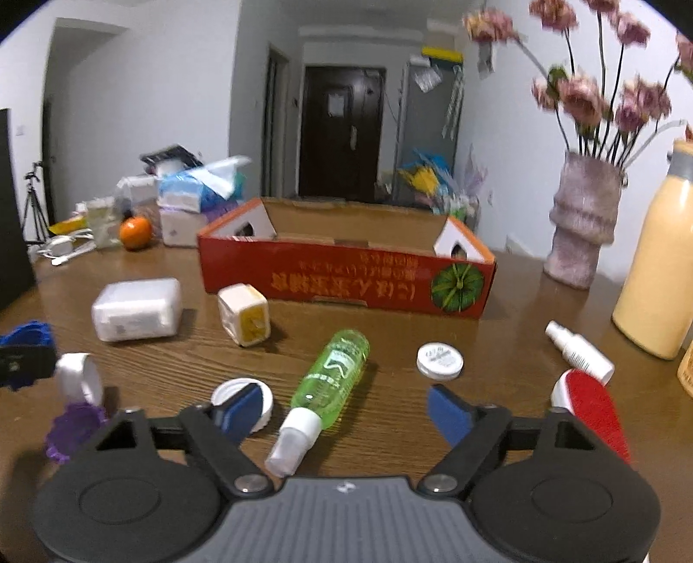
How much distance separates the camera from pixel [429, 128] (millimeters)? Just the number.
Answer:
2543
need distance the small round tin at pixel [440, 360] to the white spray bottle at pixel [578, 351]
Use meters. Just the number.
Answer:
0.156
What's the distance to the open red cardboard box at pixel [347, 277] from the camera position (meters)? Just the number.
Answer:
0.329
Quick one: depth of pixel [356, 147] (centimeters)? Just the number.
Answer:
421.7
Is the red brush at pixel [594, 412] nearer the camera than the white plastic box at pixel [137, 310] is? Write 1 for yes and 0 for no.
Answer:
1
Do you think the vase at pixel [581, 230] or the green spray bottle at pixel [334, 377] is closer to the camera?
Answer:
green spray bottle
